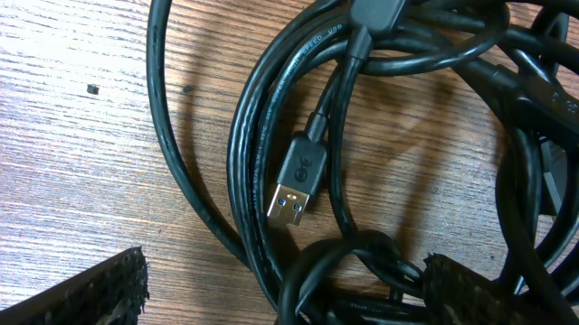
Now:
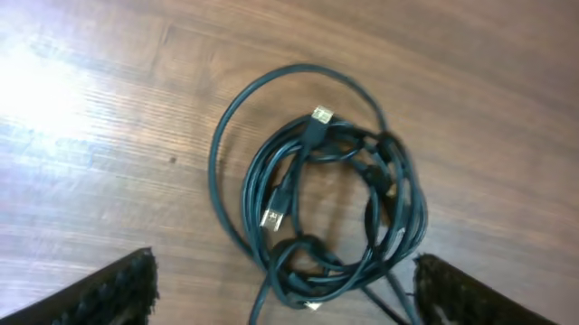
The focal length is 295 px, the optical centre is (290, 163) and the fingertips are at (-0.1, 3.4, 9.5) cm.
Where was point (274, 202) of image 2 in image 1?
[292, 168]
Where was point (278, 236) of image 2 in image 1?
[306, 233]
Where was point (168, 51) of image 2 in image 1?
out of view
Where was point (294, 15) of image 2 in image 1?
out of view
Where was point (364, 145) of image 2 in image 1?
[503, 31]
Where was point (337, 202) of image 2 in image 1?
[425, 164]
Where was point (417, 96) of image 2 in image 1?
out of view
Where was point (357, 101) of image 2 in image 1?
out of view
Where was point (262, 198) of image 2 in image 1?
[267, 160]
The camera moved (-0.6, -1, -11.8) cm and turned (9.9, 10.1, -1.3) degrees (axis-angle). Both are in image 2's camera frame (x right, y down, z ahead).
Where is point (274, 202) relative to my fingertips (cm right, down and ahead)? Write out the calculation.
Same point in image 1: (292, 168)
Lens distortion: small
Corrected for the turn = (292, 168) rotated by (-9.9, -10.1, 1.3) degrees = (238, 220)
Disparity in x = 238 - 274 = -36 px
Pixels from centre = 238 - 290 = -52 px
Depth = (focal length × move right - pixels from centre × move ahead) / disparity = (295 × (-0.6) - (-52) × (-11.8)) / (-36) = (-177 - 613.6) / (-36) = -790.6 / (-36) = 22.0 cm
Right of the camera = (x - centre x) × depth / focal length = (274 - 290) × 22.0 / 295 = -1.2 cm
Down from the camera = (y - centre y) × depth / focal length = (202 - 163) × 22.0 / 295 = 2.9 cm
Offset = (right, down, depth) - fingertips = (-1.2, 2.9, 22.0) - (-0.1, 3.4, 9.5) = (-1.1, -0.5, 12.5) cm
Between the fingers? no
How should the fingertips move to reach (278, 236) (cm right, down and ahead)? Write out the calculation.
Same point in image 1: (306, 233)
Lens distortion: small
Corrected for the turn = (306, 233) rotated by (-9.9, -10.1, 1.3) degrees = (251, 290)
Disparity in y = 290 - 236 = 54 px
Pixels from centre = 290 - 163 = 127 px
Depth = (focal length × move down - pixels from centre × move ahead) / disparity = (295 × (-1) - 127 × (-11.8)) / 54 = (-295 - (-1498.6)) / 54 = 1203.6 / 54 = 22.3 cm
Right of the camera = (x - centre x) × depth / focal length = (278 - 290) × 22.3 / 295 = -0.9 cm
Down from the camera = (y - centre y) × depth / focal length = (236 - 163) × 22.3 / 295 = 5.5 cm
Offset = (right, down, depth) - fingertips = (-0.9, 5.5, 22.3) - (-0.1, 3.4, 9.5) = (-0.8, 2.1, 12.8) cm
Between the fingers? no
